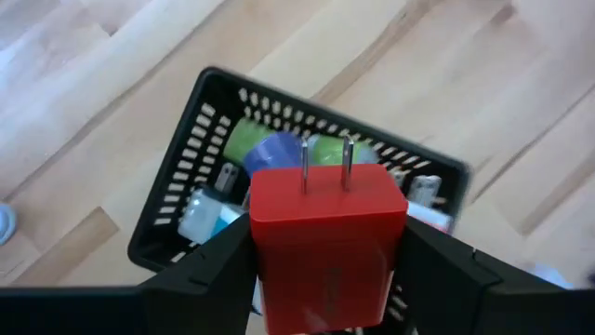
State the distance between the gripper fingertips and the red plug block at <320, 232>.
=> That's about 2.9 centimeters.
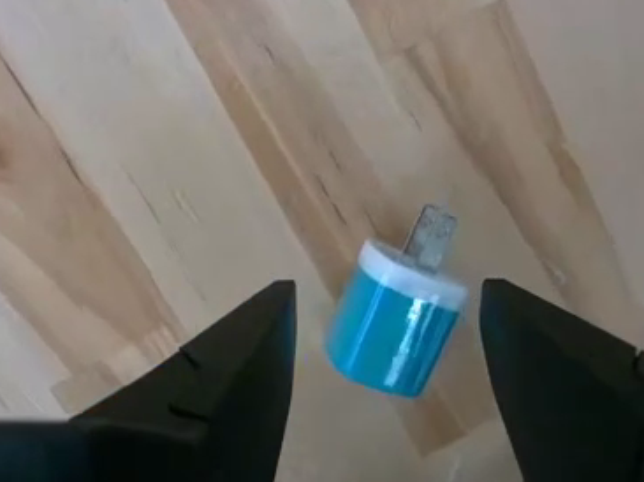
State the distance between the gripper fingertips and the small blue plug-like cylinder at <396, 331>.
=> That's about 4.3 centimeters.
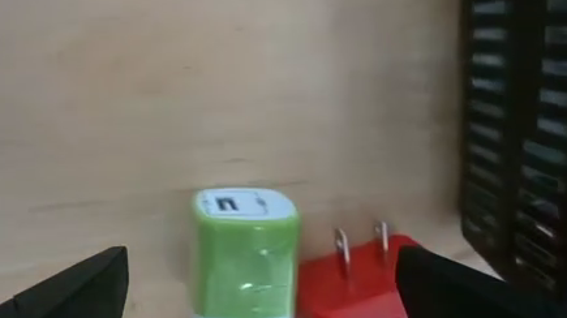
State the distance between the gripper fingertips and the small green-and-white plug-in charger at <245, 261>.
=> That's about 0.8 centimeters.
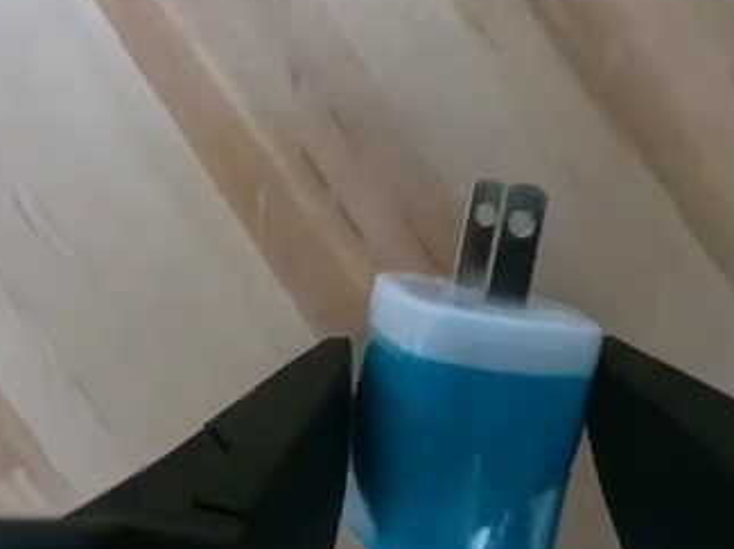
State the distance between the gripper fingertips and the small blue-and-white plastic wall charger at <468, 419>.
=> That's about 2.1 centimeters.
